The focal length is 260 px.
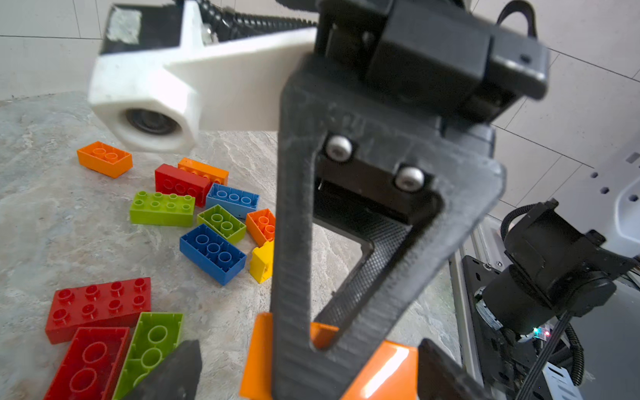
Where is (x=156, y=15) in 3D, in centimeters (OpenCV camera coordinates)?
(-5.8, -6.1, 8.9)

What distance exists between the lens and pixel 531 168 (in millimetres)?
572

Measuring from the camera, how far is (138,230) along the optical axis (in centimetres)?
27.0

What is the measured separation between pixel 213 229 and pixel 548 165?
66.1 centimetres

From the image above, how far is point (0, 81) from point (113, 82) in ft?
1.741

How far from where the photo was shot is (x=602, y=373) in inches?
12.30

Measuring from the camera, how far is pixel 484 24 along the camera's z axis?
2.85 inches

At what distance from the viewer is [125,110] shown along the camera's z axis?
8.5cm

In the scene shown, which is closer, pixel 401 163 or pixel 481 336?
pixel 401 163

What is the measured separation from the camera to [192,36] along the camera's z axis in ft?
0.292

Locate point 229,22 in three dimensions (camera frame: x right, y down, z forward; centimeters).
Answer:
(-3.7, -6.8, 10.4)

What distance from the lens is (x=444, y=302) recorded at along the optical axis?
1.121 feet

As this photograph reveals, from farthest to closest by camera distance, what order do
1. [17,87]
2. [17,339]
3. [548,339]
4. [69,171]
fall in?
[17,87], [69,171], [548,339], [17,339]

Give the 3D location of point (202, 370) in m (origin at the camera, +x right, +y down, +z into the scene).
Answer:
(-0.093, 0.126, 0.198)

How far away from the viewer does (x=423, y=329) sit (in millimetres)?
298

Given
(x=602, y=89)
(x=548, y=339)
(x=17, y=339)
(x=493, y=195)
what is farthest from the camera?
(x=602, y=89)

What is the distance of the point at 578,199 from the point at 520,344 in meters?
0.164

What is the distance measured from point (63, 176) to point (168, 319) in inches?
9.16

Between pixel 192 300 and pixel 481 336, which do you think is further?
pixel 481 336

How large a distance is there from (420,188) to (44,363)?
0.264 metres

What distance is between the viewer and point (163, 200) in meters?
0.289

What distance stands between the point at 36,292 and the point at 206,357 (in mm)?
148
